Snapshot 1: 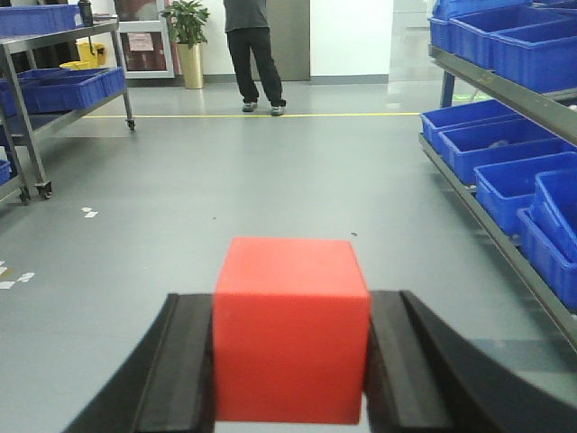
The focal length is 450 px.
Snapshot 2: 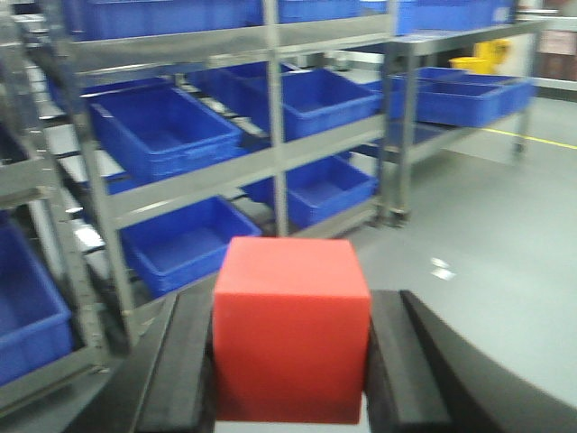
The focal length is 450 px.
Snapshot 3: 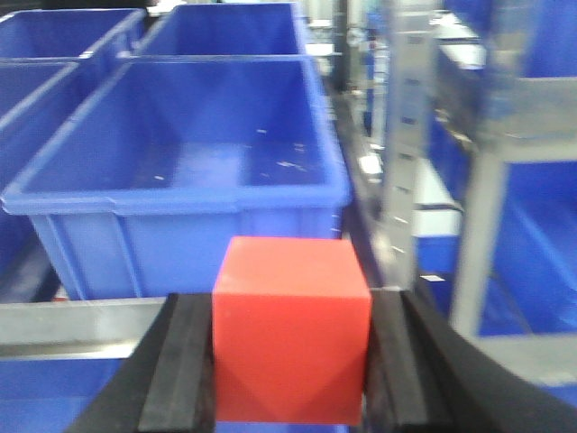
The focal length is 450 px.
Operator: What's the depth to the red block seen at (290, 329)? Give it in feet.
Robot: I'd say 0.3 feet.
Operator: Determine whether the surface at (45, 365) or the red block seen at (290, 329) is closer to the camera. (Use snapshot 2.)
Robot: That's the red block seen at (290, 329).
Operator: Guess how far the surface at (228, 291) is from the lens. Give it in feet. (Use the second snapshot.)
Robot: Estimated at 0.3 feet.
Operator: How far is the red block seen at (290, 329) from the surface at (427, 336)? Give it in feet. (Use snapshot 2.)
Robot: Around 0.1 feet, point to point.
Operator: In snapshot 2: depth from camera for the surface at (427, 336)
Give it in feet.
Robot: Around 0.3 feet.
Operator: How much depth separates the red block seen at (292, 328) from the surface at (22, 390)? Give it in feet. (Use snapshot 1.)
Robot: Estimated 3.9 feet.
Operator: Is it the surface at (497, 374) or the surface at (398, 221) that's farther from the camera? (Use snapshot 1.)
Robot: The surface at (398, 221) is more distant.
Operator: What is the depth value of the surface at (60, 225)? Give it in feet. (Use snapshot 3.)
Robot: That's 1.6 feet.
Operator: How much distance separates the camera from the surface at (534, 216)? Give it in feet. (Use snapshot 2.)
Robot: Roughly 7.4 feet.
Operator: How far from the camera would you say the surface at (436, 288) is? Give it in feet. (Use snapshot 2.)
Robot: 5.8 feet, roughly.
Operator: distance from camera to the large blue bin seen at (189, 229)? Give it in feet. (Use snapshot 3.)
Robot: Somewhere near 1.6 feet.
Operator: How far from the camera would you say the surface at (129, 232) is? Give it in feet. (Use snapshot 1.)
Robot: Close to 7.0 feet.
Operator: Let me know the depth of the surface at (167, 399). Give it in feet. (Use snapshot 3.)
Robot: Roughly 0.3 feet.
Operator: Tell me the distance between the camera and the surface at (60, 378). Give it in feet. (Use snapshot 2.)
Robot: It's about 4.3 feet away.
